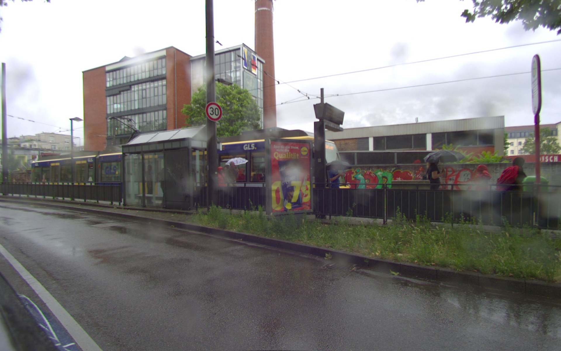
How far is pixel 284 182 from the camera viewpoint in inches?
288

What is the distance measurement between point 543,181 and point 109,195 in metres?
15.1

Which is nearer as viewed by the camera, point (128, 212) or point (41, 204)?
point (128, 212)

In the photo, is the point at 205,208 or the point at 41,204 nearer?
the point at 205,208

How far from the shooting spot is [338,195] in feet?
25.4

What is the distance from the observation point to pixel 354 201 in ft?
24.7

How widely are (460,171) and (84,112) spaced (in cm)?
5139

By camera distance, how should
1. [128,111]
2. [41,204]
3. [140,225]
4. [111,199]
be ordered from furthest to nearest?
1. [128,111]
2. [41,204]
3. [111,199]
4. [140,225]

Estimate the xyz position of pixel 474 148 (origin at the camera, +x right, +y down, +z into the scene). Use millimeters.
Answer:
(13590, -1750, 19979)

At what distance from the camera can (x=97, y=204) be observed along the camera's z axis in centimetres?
1410

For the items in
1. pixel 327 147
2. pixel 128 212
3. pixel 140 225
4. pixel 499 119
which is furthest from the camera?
pixel 499 119

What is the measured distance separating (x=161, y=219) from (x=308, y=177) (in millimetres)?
5259

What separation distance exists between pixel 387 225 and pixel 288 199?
2442mm

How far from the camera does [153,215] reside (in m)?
10.5

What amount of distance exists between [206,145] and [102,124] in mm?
41007

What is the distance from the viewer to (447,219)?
5769mm

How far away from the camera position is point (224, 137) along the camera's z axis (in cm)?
1341

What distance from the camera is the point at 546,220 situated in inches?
224

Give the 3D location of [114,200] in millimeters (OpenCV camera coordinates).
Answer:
(-7270, 1129, 13108)

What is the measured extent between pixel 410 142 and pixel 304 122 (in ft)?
56.1

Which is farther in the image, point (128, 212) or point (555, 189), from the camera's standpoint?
point (128, 212)

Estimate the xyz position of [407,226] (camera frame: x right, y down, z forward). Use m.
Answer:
(2.99, 1.15, 6.65)

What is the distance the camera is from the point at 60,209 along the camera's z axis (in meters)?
15.1
